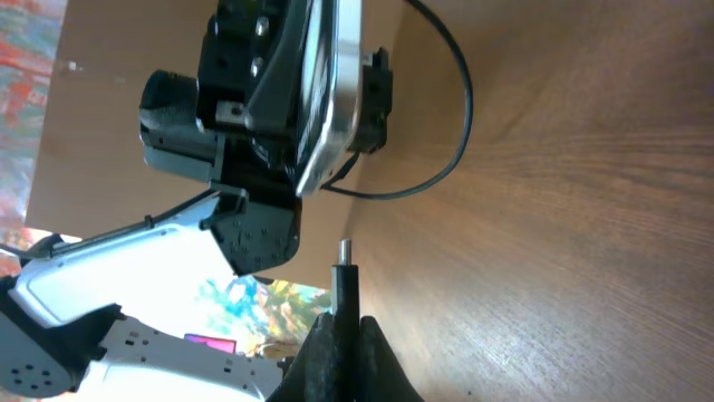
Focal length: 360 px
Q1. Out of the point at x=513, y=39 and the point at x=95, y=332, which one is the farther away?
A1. point at x=513, y=39

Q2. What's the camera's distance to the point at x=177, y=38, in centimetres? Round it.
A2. 85

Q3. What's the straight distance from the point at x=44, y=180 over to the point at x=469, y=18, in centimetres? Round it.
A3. 100

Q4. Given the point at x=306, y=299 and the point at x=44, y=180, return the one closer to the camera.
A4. point at x=44, y=180

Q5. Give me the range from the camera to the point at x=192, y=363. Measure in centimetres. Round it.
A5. 39

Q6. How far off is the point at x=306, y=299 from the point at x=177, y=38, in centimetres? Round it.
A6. 212

